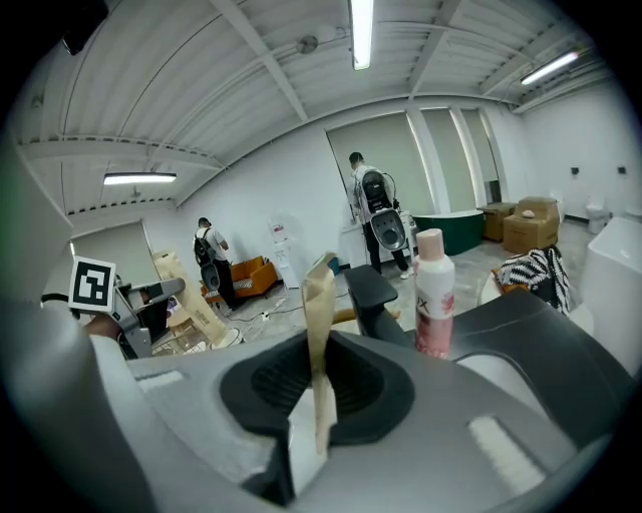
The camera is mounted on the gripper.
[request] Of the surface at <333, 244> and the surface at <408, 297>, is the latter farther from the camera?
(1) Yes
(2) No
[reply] 2
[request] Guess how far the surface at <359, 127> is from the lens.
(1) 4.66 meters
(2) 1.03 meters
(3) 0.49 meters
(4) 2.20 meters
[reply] 4
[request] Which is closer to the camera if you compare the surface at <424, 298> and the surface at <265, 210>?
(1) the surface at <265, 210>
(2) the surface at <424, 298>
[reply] 2
